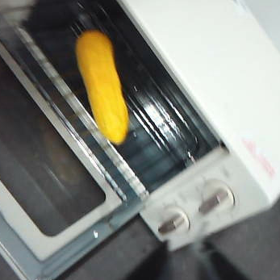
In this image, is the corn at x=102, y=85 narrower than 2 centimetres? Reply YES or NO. NO
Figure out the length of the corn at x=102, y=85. approx. 12.9 centimetres
